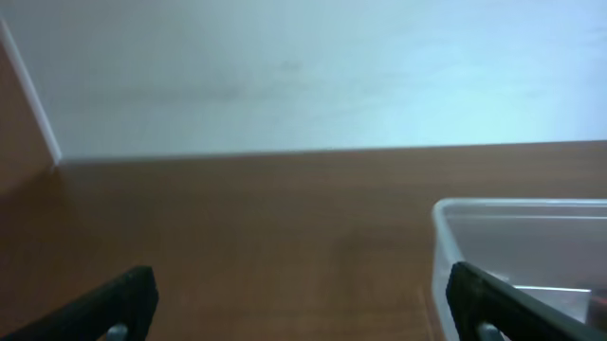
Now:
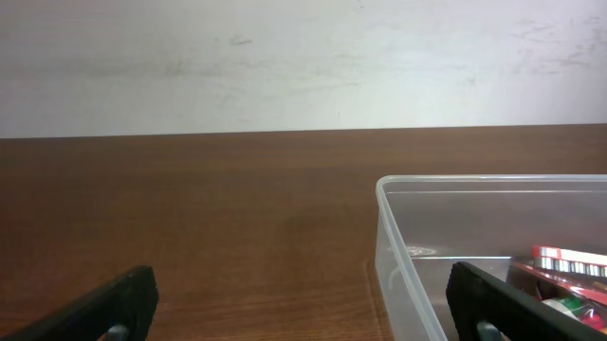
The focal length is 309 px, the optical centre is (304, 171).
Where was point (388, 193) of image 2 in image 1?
[447, 217]
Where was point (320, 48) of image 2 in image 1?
[368, 68]
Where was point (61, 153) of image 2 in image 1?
[130, 172]
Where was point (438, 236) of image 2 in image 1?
[503, 263]
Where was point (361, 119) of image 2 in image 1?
[411, 137]
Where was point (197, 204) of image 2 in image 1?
[251, 222]
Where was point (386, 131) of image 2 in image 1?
[438, 148]
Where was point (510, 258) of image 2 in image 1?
[590, 291]
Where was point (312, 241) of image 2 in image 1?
[364, 262]
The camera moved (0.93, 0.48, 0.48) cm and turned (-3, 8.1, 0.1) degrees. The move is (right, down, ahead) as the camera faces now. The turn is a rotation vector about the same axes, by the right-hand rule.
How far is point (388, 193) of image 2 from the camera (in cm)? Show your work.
Match in image 1: (447, 217)
Lens distortion: small
With the camera's turn undone = (447, 217) rotated by (3, -8.1, -0.1) degrees = (396, 198)
Shift in x = 396 − 388 = 8 px, too small to triangulate
Depth ≈ 27.8 cm
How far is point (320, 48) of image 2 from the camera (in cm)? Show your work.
Match in image 1: (368, 68)
Lens distortion: small
With the camera's turn undone = (368, 68) rotated by (3, -8.1, -0.1) degrees = (324, 52)
Shift in x = 324 − 320 = 4 px, too small to triangulate
Depth ≈ 56.1 cm
